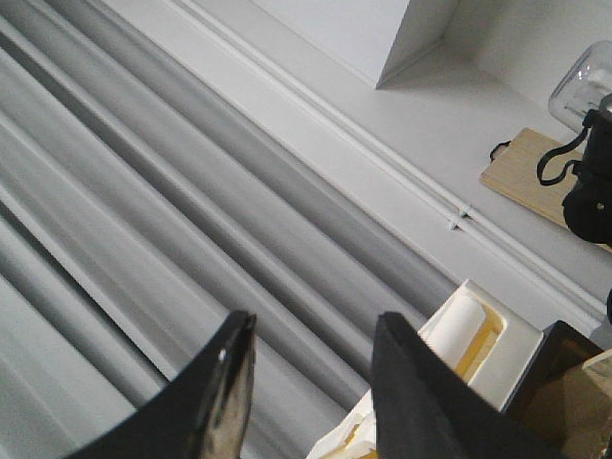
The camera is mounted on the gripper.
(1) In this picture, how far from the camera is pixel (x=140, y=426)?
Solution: 0.07 m
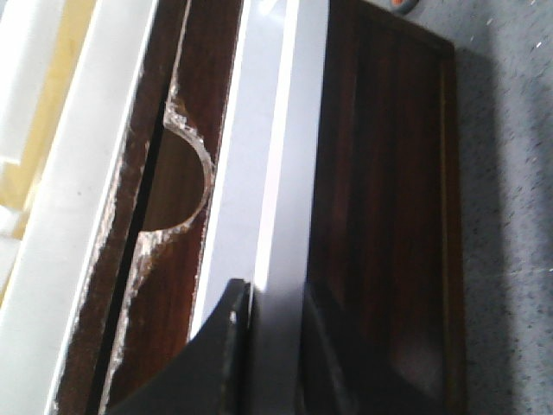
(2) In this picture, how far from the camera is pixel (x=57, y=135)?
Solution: 0.20 m
